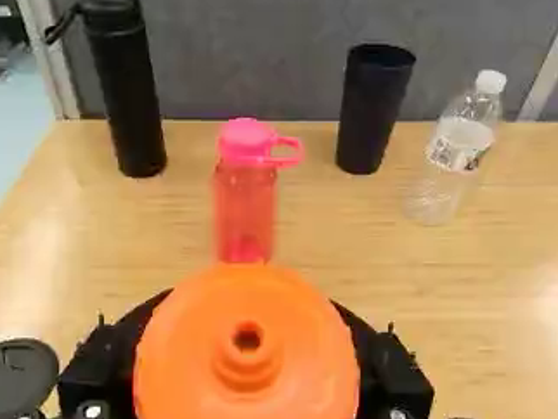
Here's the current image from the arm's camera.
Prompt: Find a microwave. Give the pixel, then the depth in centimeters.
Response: I'd need a view that shows the microwave, and this one doesn't.

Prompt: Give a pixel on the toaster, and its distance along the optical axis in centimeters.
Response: The camera can't see the toaster from here.

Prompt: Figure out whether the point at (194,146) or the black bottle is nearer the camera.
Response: The black bottle

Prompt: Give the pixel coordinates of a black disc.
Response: (6,385)

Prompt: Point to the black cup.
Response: (376,108)

